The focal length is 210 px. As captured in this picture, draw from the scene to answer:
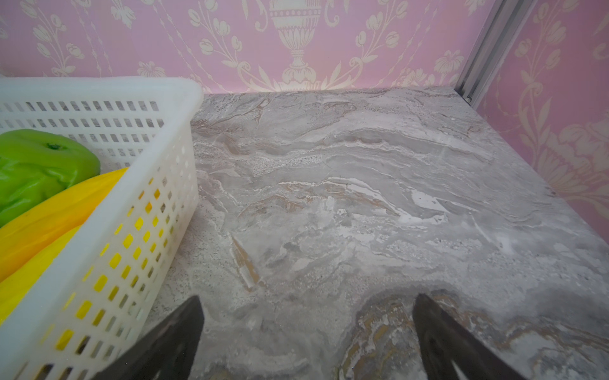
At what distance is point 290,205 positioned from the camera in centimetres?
22.2

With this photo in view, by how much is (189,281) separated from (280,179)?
126mm

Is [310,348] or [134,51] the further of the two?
[134,51]

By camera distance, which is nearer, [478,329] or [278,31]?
[478,329]

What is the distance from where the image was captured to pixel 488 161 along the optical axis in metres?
0.258

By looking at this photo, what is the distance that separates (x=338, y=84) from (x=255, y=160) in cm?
25.2

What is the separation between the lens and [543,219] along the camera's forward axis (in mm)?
204

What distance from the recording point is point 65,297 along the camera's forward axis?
0.076 m

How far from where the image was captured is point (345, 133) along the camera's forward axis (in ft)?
0.994

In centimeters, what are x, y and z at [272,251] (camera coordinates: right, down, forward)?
(-2.9, 5.5, 18.9)

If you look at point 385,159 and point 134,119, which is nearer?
point 134,119

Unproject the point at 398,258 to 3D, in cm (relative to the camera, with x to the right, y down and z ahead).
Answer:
(7.9, 5.9, 18.4)

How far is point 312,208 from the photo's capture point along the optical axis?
8.63 inches

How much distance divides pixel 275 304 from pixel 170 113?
0.180 m

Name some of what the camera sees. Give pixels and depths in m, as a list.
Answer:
- basket (132,230): 0.119 m

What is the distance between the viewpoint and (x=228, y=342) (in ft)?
0.477

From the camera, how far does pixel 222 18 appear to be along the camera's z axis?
1.125ft

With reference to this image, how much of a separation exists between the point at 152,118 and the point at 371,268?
0.761ft
